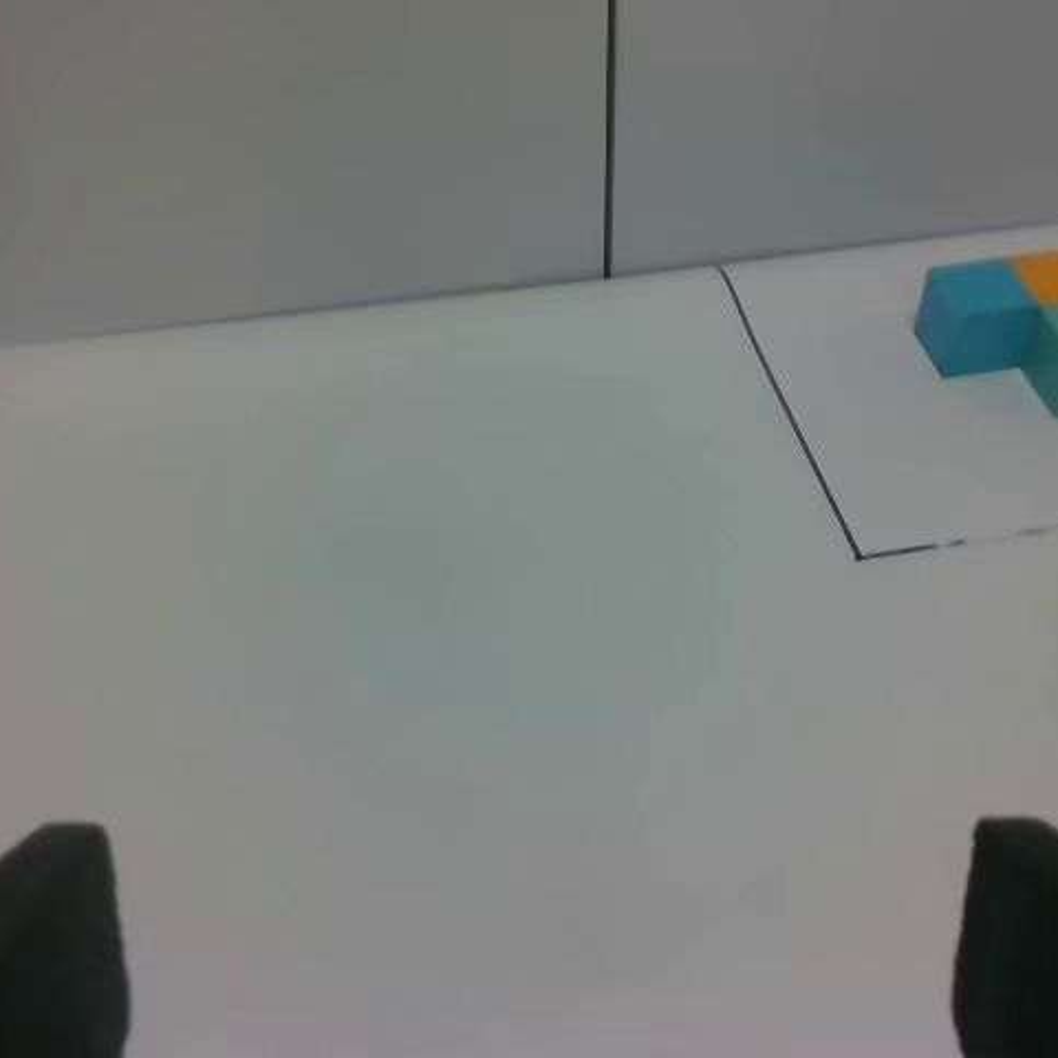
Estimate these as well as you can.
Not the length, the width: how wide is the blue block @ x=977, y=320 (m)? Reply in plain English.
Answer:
The estimated width of the blue block @ x=977, y=320 is 0.059m.
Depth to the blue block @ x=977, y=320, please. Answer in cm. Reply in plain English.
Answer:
Seen from the camera, the blue block @ x=977, y=320 lies at a depth of 63.1cm.
